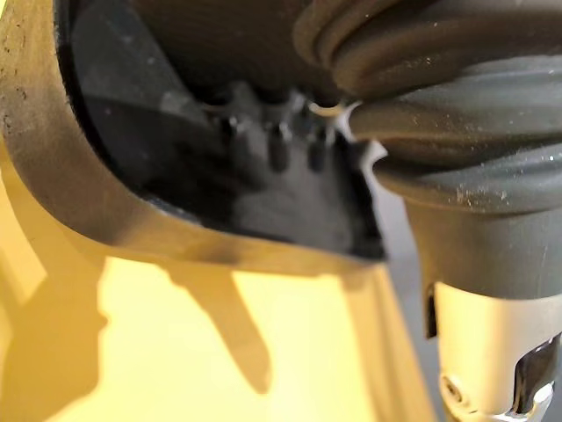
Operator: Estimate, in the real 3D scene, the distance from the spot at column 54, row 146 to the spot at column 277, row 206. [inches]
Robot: 4.2 in
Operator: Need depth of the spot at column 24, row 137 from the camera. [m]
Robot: 0.070 m
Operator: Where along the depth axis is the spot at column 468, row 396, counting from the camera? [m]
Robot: 0.060 m
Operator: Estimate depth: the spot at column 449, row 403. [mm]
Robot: 65 mm
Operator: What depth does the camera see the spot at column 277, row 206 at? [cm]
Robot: 15.9 cm
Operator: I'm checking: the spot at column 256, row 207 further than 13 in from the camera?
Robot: no
